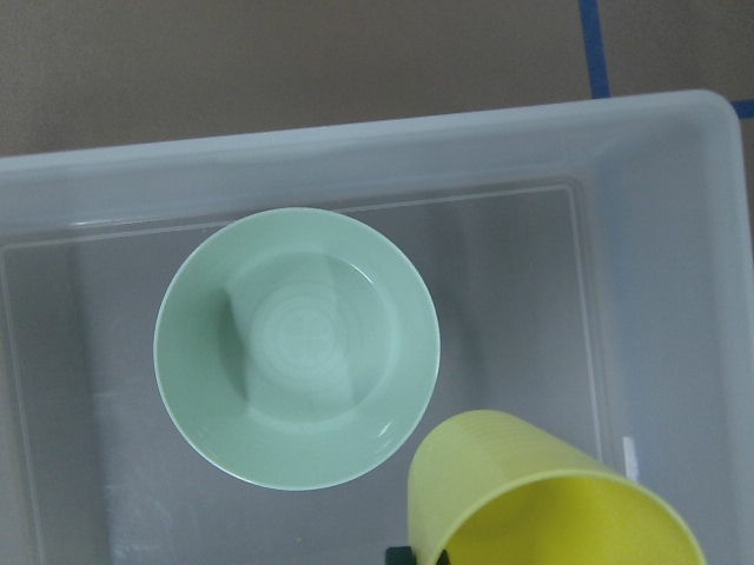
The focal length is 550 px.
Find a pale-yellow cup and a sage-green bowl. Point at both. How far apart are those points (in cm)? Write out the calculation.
Pale-yellow cup: pixel (480, 503), depth ≈ 15.4 cm
Sage-green bowl: pixel (297, 334), depth ≈ 27.0 cm
Offset in the image plane ≈ 7.7 cm
Depth offset = 27.0 − 15.4 = 11.6 cm
Straight-line distance = √(offset in the image plane² + depth offset²) = √(7.7² + 11.6²) = 13.9 cm
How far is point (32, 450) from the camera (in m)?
0.262
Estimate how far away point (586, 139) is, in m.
0.221
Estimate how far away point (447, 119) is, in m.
0.179
